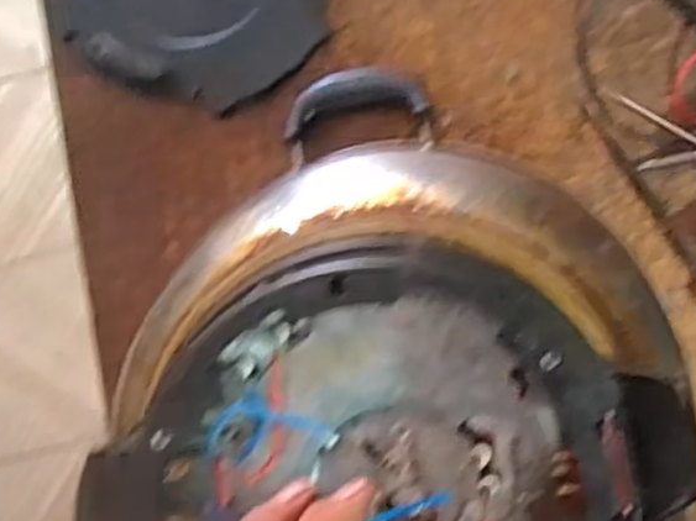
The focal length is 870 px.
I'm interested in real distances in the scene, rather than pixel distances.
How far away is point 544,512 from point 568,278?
105mm

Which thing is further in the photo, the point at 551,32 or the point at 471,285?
the point at 551,32

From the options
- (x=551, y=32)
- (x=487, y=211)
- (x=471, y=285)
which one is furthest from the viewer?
(x=551, y=32)

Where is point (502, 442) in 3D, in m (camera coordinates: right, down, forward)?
(0.069, 0.080, 0.388)

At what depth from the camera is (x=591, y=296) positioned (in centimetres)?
40.8

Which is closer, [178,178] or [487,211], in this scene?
[487,211]

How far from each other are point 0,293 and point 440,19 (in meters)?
1.08

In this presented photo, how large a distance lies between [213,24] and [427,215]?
232 mm

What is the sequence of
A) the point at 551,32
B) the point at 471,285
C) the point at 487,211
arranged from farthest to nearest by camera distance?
the point at 551,32 > the point at 487,211 > the point at 471,285

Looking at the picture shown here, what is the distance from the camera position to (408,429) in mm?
401

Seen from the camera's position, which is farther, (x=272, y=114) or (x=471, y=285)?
(x=272, y=114)

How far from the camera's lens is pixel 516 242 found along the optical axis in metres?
0.41

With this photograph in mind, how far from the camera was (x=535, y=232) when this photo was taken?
424 millimetres

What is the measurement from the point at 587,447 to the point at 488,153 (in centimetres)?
23.2

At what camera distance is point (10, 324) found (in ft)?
4.74

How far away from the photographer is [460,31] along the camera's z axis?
1.792 feet

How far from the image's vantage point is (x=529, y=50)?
1.743 ft

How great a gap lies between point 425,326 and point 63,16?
34.6cm

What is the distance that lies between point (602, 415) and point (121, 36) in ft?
1.27

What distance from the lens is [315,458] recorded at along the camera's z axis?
1.335 feet

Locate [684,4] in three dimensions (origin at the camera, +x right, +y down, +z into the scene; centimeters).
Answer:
(21.4, -16.3, 51.7)

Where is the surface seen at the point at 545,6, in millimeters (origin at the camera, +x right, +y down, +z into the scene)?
(127, -164, 536)

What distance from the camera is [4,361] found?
56.89 inches
